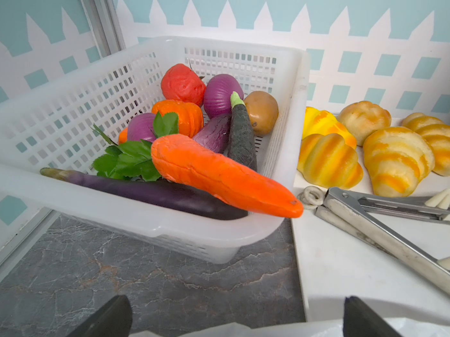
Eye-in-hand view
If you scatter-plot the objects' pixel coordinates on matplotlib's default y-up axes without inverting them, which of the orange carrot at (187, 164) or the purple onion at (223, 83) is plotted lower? the purple onion
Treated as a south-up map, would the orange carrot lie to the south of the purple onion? no
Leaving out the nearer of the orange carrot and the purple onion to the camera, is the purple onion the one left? yes
